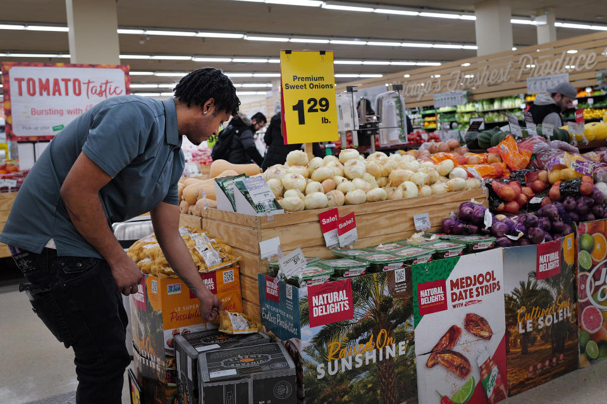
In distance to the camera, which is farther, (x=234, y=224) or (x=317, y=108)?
(x=317, y=108)

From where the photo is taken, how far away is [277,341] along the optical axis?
2.04 meters

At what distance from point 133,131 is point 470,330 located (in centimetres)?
165

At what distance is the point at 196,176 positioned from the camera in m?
6.45

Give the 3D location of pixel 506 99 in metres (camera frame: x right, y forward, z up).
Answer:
(4.83, 12.19, 2.44)

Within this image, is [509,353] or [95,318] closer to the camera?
[95,318]

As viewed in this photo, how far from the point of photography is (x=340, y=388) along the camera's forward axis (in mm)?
1958

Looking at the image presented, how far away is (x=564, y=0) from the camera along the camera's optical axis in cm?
1259

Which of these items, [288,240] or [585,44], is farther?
[585,44]

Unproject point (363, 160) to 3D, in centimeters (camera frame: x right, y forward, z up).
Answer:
(32, 270, 22)

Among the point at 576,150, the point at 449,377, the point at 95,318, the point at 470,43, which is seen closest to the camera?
the point at 95,318

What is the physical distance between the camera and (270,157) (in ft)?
18.4

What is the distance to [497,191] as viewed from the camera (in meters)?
2.99

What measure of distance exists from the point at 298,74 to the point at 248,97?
23791 mm

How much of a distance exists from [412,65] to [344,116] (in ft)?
61.1

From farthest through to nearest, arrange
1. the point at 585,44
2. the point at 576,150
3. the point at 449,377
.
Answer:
the point at 585,44, the point at 576,150, the point at 449,377

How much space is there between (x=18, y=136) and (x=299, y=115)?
373 cm

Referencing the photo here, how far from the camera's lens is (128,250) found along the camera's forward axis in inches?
103

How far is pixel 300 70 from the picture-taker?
9.41 ft

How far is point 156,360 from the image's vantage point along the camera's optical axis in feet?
7.12

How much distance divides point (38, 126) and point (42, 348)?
105 inches

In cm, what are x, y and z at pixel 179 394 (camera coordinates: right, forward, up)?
(-50, 205, -77)

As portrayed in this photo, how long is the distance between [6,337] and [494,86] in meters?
10.6
